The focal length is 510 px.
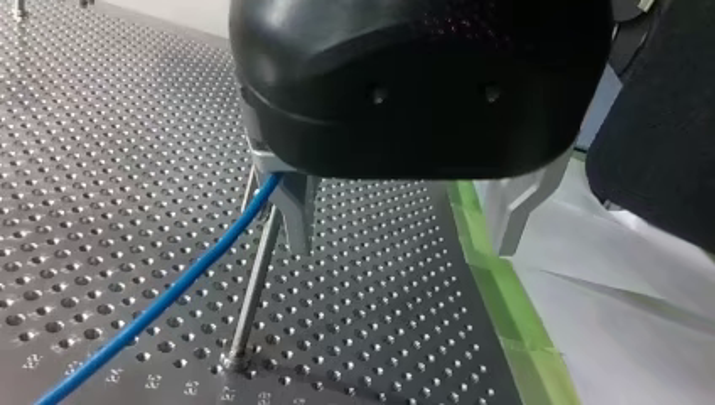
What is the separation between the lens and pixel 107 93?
0.534 m

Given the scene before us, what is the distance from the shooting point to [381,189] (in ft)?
1.802

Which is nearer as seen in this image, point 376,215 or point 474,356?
point 474,356

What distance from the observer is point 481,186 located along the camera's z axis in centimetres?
64.2

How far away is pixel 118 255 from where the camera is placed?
347 millimetres

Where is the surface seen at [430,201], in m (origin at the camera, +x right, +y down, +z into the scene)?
(0.074, -0.019, 0.564)

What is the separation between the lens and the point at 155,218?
0.391 metres

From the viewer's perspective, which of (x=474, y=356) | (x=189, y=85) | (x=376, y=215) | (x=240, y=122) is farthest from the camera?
(x=189, y=85)

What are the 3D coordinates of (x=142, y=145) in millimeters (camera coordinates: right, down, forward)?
(-201, -66, 469)

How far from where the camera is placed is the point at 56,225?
34.9 cm

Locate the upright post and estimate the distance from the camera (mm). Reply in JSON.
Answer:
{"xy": [252, 292], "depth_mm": 274}

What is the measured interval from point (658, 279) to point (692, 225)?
20.5cm

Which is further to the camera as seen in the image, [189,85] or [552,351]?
[189,85]

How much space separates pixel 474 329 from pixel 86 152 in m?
0.351

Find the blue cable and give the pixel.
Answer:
(159, 304)

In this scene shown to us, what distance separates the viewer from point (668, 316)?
52.3 cm

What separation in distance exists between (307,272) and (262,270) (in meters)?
0.127

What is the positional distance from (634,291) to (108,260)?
1.642ft

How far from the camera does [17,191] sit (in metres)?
0.365
